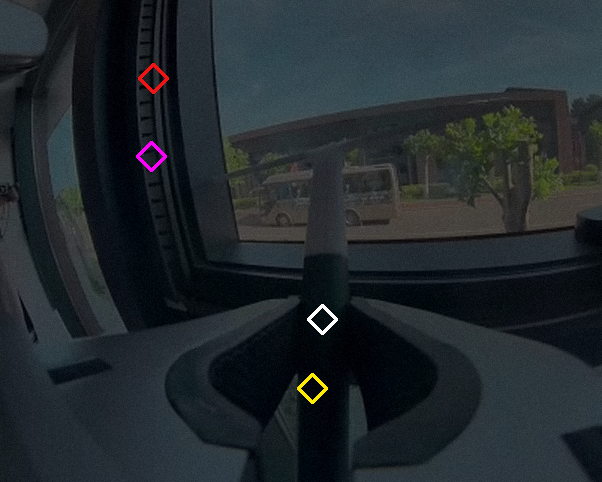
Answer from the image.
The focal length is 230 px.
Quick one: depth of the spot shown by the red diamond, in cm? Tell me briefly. 15.0 centimeters, roughly.
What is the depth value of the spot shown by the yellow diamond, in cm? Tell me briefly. 9.6 centimeters.
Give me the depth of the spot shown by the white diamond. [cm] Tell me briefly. Looks like 10.5 centimeters.
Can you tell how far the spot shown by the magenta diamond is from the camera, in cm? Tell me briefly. 17.2 centimeters, roughly.
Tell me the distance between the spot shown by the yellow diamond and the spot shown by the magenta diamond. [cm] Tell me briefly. roughly 20.6 centimeters
